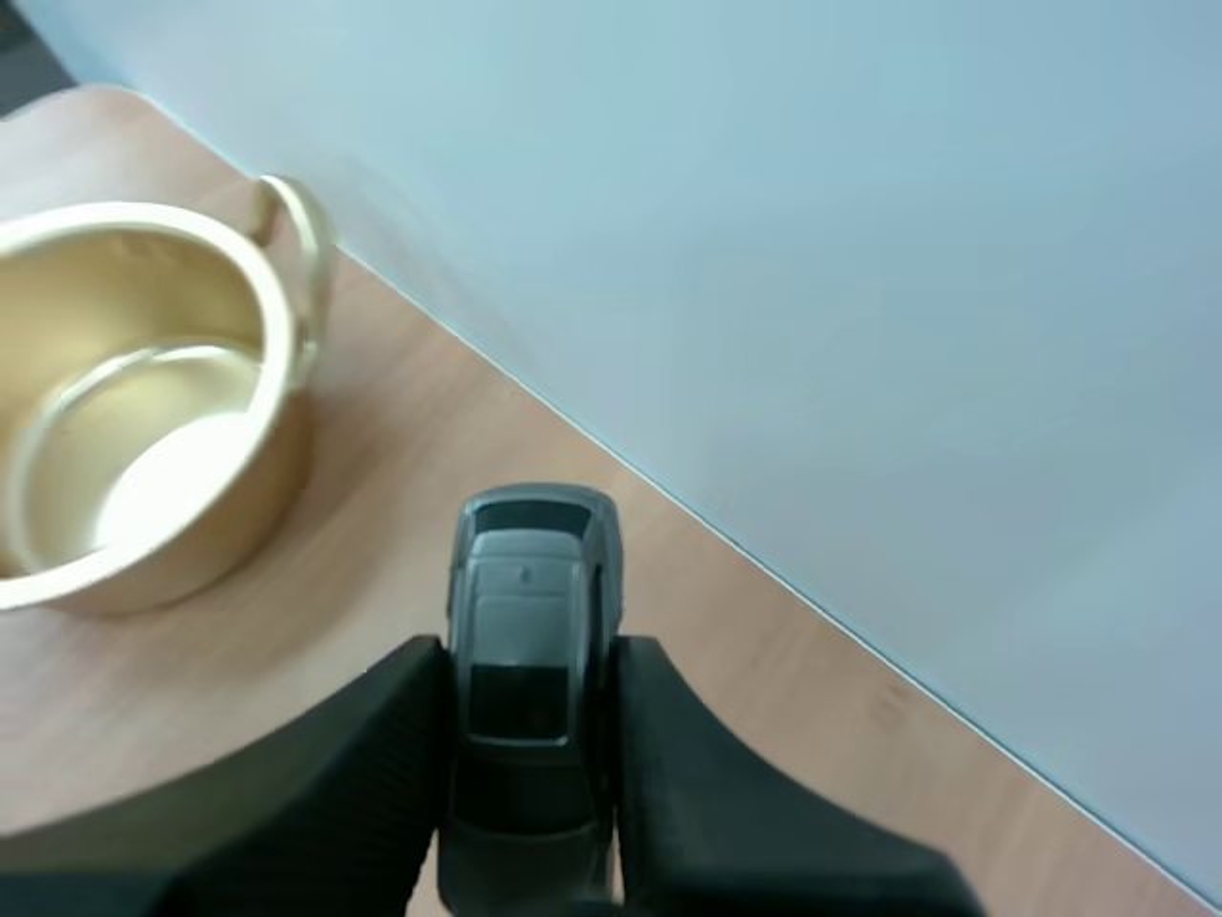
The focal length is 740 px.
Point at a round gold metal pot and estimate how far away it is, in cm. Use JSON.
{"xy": [159, 348], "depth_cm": 32.4}
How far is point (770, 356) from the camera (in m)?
0.183
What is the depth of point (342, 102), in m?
0.256
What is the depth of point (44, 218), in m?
0.281
